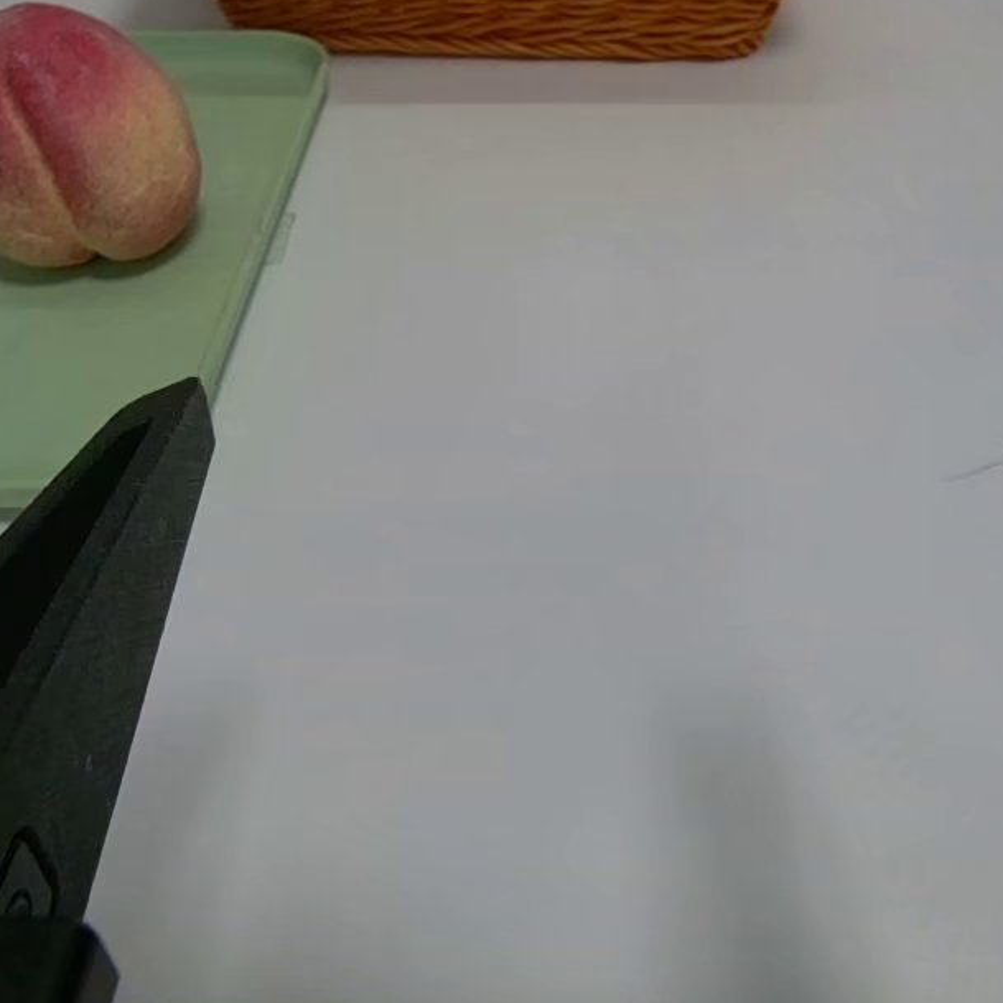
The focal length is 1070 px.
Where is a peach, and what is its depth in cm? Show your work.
Pixel: (56, 111)
Edge pixels: (52, 6), (76, 263)
Span in the image = sqrt((76 - 52)**2 + (263 - 6)**2) = 258 px
Actual span ~ 7.1 cm
Depth = focal length * actual span / span in the image = 1070 * 7.1 / 258 = 29.4 cm
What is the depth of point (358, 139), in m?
0.400
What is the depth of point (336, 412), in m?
0.285
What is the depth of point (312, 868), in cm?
19.3
